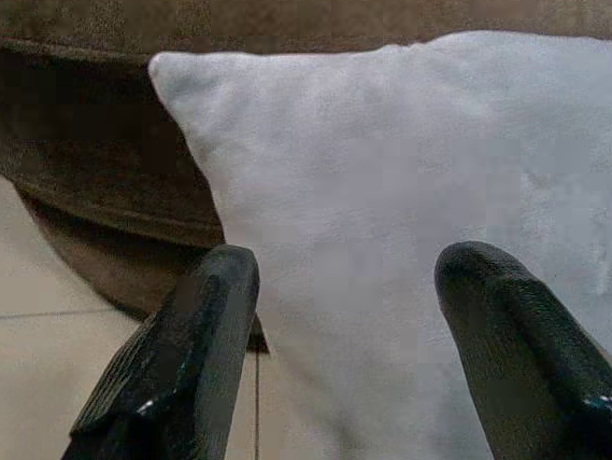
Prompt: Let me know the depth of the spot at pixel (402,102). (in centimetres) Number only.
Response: 16.7

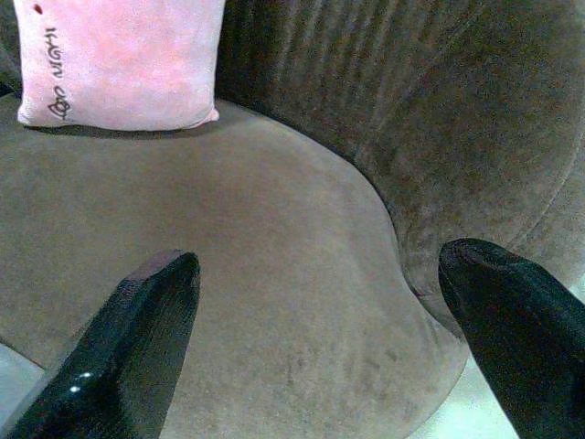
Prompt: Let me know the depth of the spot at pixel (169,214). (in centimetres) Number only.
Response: 45.8

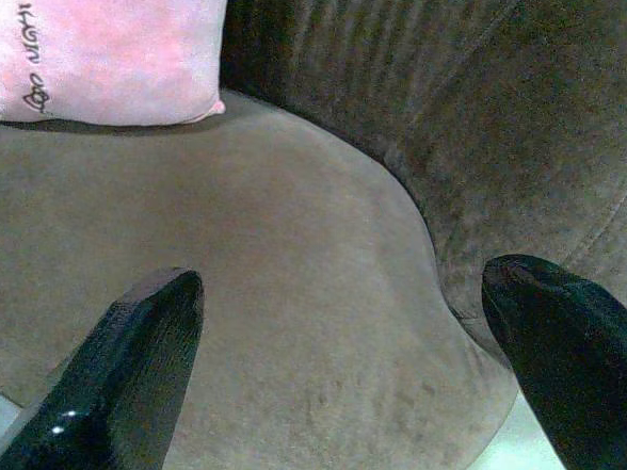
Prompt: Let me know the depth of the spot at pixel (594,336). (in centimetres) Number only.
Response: 6.8

